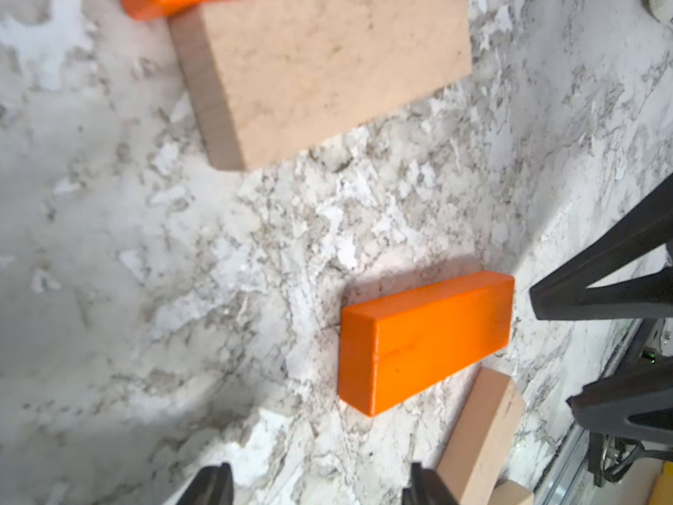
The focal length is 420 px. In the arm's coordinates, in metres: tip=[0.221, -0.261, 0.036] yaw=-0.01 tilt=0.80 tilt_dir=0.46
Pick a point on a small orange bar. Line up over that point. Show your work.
Small orange bar: at (414, 335)
Where the gripper would land: (253, 438)
Gap right in the image ≈ 0.047 m
Gap up in the image ≈ 0.019 m
Image right, in the arm's axes = (cos(yaw), sin(yaw)) = (cos(-0.01), sin(-0.01)) = (1.000, -0.010)
Image up, in the arm's axes = (-sin(yaw), cos(yaw)) = (0.010, 1.000)
Move = gap right × image right + gap up × image up = 0.047 × (1.000, -0.010) + 0.019 × (0.010, 1.000) = (0.047, 0.019) m
New position = tip + move = (0.221, -0.261) + (0.047, 0.019) = (0.268, -0.242) m
Distance to move = √(0.047² + 0.019²) = 0.051 m
Lined up to begin with (within 0.02 m)? 0.051 ≥ 0.02, so no
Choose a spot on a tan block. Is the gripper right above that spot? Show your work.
Tan block: at (305, 61)
Where the gripper would land: (253, 438)
Gap right in the image ≈ 0.004 m
Gap up in the image ≈ 0.086 m
Image right, in the arm's axes = (cos(yaw), sin(yaw)) = (cos(-0.01), sin(-0.01)) = (1.000, -0.010)
Image up, in the arm's axes = (-sin(yaw), cos(yaw)) = (0.010, 1.000)
Move = gap right × image right + gap up × image up = 0.004 × (1.000, -0.010) + 0.086 × (0.010, 1.000) = (0.005, 0.086) m
New position = tip + move = (0.221, -0.261) + (0.005, 0.086) = (0.226, -0.175) m
Distance to move = √(0.005² + 0.086²) = 0.086 m
Lined up (within 0.02 m)? 0.086 ≥ 0.02, so no
